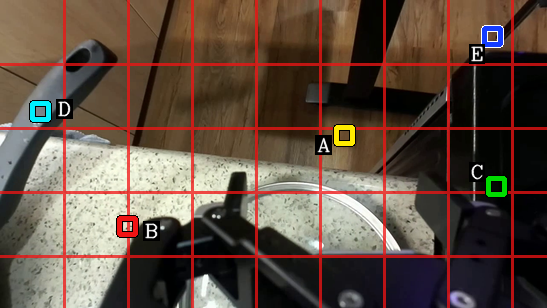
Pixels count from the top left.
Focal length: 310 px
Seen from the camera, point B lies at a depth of 30 cm.
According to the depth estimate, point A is 116 cm from the camera.
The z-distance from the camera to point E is 115 cm.
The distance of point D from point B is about 12 cm.
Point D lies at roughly 24 cm from the camera.
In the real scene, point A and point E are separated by 65 cm, point to point.
